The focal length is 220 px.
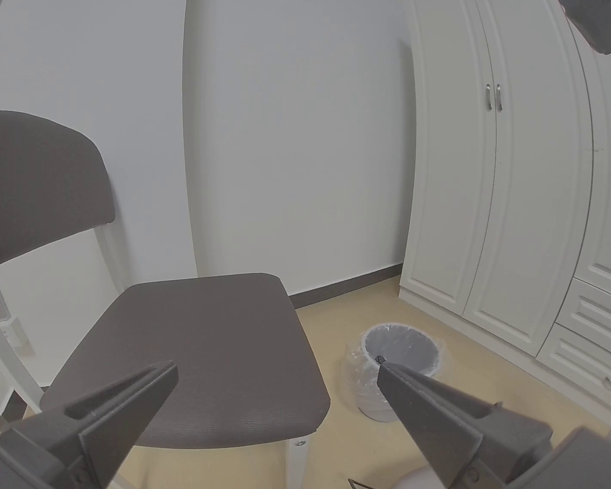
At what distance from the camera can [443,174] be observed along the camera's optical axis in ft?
3.079

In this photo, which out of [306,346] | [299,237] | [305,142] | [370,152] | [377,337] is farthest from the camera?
[370,152]

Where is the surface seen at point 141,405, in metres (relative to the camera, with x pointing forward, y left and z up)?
(0.052, 0.056, -0.057)

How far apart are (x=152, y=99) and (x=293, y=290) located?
38.08 inches

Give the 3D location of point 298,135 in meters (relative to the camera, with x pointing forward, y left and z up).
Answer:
(0.904, 0.023, 0.470)

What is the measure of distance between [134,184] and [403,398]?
0.587 meters

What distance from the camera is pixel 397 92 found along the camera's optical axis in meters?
1.153

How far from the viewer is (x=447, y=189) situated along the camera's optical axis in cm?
93.5

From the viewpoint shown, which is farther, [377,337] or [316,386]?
[377,337]

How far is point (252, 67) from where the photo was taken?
0.716 meters

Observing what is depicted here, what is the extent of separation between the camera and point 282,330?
0.317 m

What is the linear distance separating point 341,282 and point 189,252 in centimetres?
93.5

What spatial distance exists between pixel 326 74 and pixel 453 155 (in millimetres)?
681

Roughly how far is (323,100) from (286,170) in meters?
0.386

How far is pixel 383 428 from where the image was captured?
52.1cm

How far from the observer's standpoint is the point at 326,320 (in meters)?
1.061

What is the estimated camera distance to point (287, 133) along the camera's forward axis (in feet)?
2.869

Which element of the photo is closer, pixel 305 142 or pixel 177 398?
pixel 177 398

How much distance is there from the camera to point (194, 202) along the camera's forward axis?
749mm

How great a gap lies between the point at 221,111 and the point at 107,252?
0.631m

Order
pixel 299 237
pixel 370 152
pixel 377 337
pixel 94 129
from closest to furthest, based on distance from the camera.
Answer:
1. pixel 94 129
2. pixel 377 337
3. pixel 299 237
4. pixel 370 152

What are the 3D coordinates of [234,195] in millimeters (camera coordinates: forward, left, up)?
(825, 276, 194)

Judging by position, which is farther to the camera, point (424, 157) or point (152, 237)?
point (424, 157)
